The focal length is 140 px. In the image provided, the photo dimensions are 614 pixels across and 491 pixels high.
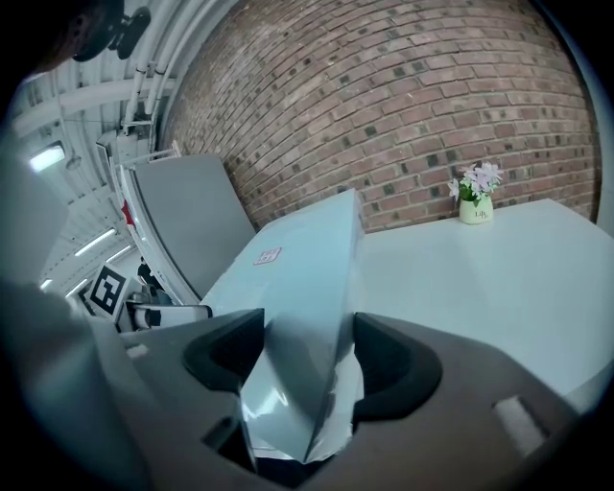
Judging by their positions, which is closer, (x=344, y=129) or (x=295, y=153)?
(x=344, y=129)

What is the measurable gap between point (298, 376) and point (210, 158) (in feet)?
3.33

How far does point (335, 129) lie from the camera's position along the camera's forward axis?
19.15 inches

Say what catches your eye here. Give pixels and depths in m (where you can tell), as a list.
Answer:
- vase (481, 205)
- flat package (308, 287): 0.105 m

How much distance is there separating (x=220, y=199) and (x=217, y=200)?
0.062 ft

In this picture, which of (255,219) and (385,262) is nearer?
(385,262)

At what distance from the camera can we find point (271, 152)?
65.3 centimetres

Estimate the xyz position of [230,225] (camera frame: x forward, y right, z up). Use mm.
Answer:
(755, -442, 96)

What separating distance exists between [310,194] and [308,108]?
382mm

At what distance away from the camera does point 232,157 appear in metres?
0.77

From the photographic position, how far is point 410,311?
0.25m

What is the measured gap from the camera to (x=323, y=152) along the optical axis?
553mm

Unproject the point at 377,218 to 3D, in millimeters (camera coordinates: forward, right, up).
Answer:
(587, 293, 106)

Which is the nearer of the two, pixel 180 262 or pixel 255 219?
pixel 180 262

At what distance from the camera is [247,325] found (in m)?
0.07

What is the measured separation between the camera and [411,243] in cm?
43.4

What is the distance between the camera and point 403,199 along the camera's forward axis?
503mm

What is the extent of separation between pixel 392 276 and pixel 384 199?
0.33 meters
